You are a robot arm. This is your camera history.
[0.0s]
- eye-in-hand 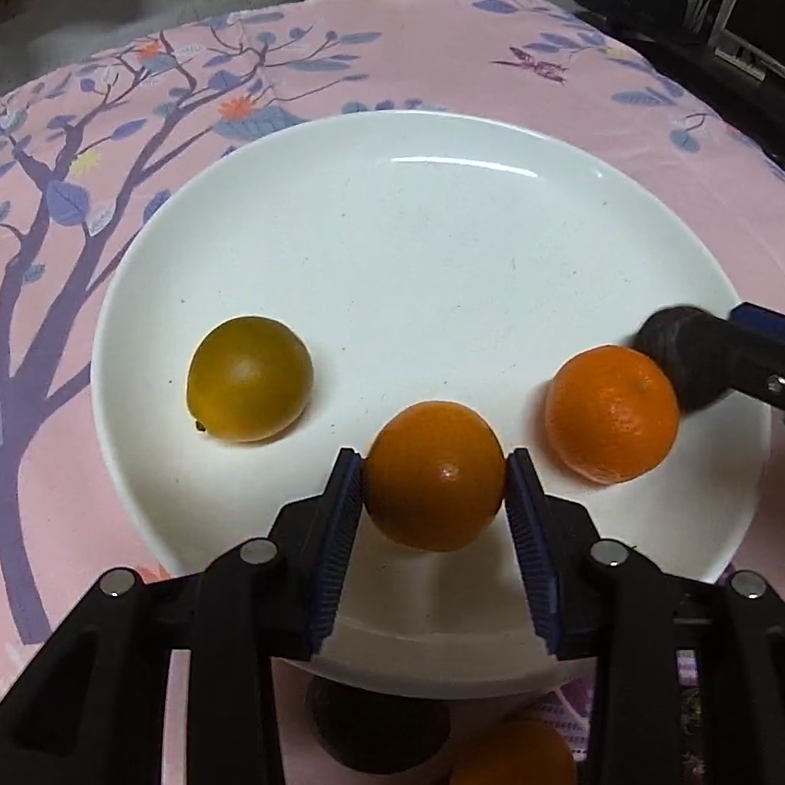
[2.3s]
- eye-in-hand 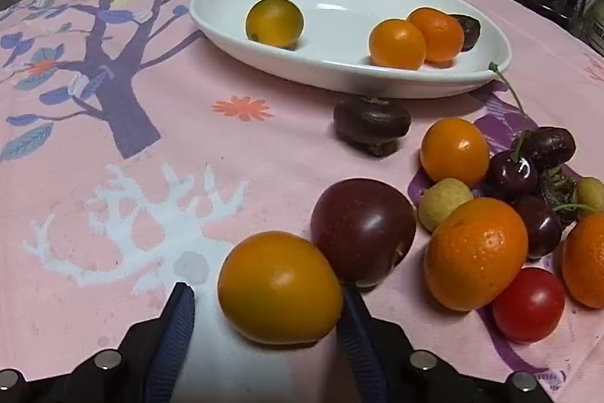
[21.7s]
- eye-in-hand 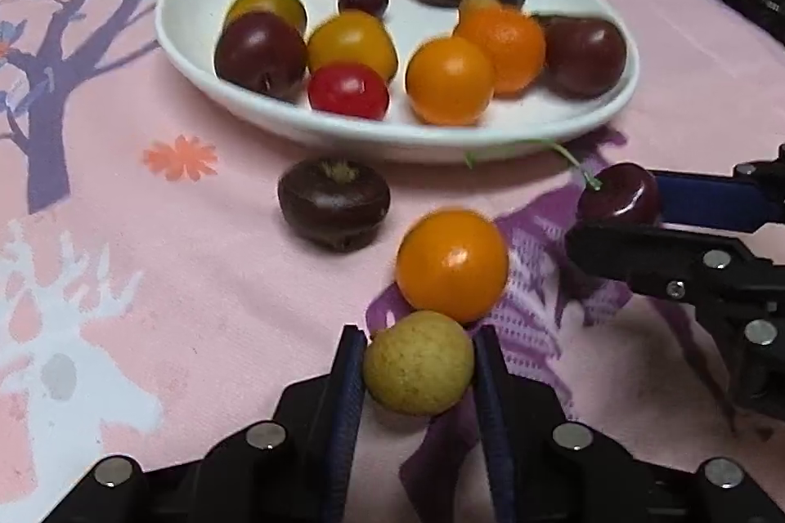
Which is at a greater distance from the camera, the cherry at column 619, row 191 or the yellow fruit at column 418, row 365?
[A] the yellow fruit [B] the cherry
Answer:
[B]
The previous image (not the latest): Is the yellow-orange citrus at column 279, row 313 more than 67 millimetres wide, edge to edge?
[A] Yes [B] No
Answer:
[B]
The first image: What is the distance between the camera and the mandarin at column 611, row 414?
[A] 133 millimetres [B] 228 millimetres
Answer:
[A]
